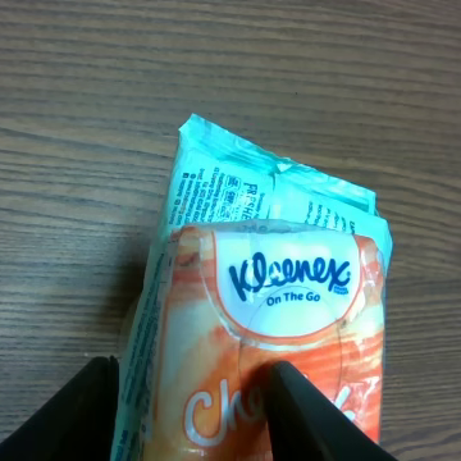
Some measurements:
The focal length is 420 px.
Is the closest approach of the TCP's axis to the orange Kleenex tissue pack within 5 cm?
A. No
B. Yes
B.
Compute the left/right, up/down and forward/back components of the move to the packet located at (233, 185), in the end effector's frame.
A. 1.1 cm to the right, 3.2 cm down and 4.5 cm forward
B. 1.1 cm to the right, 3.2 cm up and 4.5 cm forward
B.
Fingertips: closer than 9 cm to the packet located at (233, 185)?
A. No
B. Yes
B.
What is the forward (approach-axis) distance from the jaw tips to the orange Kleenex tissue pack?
1.2 cm.
